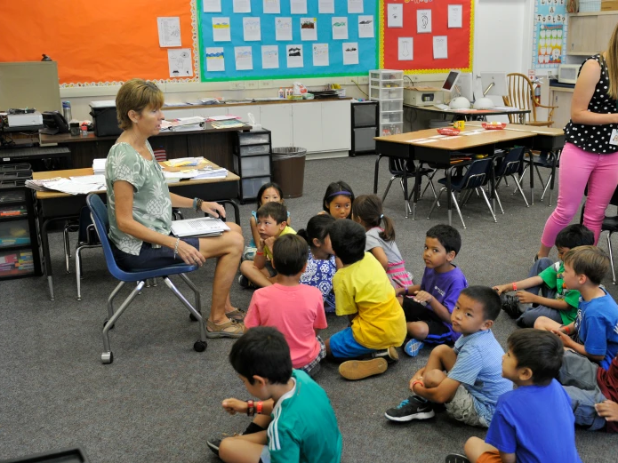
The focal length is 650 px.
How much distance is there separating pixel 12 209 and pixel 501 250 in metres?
3.38

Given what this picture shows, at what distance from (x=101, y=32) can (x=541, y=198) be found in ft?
16.7

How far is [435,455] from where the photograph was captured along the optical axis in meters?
2.39

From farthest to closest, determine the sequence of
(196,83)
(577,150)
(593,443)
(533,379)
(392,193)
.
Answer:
(196,83) → (392,193) → (577,150) → (593,443) → (533,379)

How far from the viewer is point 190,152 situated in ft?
20.7

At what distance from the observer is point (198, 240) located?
3.26 meters

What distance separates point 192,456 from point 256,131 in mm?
4155

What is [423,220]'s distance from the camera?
5.57 metres

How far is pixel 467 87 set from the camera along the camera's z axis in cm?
837

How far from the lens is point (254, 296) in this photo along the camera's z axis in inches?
106

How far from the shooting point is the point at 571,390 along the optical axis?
2446 mm

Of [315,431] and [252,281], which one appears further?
[252,281]

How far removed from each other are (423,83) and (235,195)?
5.75m

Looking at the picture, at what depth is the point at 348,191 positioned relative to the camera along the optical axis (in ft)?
12.9

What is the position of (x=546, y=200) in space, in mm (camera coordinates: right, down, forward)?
(2285, -300, 6236)

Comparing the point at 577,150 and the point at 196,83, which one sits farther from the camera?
the point at 196,83

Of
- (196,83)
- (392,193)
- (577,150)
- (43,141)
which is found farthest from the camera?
(196,83)

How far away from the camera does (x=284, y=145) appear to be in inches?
318

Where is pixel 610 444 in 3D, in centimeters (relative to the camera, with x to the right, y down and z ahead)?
(113, 80, 242)

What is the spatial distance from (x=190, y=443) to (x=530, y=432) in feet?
4.20

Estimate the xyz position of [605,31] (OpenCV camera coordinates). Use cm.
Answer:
(423, -286, 923)

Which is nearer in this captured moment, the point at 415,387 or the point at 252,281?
the point at 415,387

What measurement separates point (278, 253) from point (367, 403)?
75 cm
